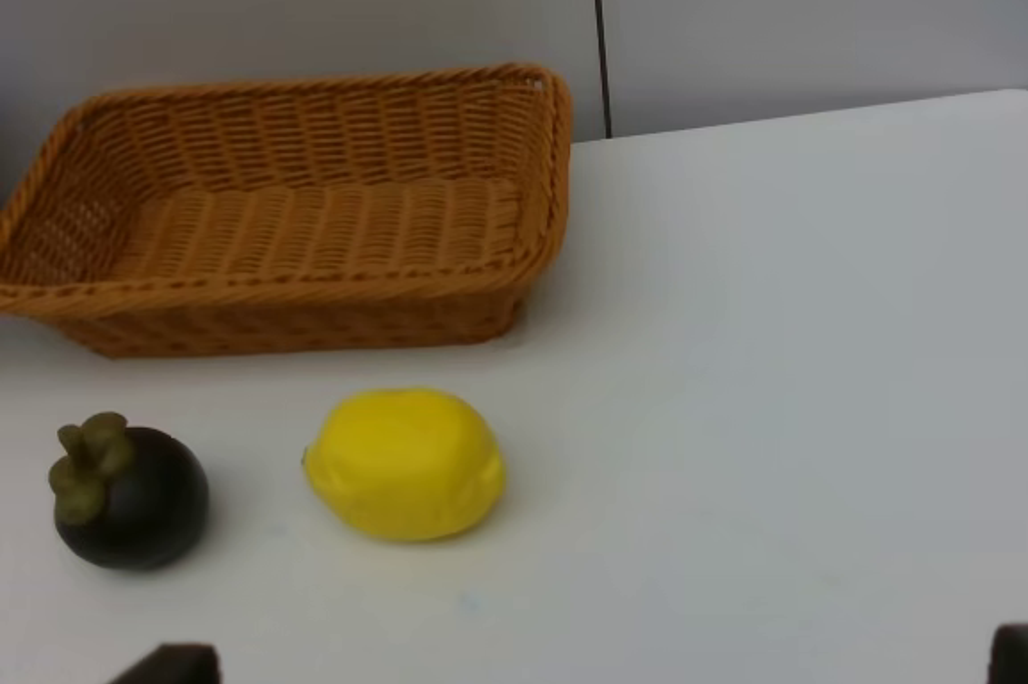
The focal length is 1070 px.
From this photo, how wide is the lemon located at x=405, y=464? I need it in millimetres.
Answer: 85
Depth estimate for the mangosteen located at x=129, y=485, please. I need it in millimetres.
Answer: 442
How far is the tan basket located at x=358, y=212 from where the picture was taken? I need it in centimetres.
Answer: 63.5
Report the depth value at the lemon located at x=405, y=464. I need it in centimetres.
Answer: 43.6
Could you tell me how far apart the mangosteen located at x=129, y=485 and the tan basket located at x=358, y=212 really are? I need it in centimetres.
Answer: 25.0
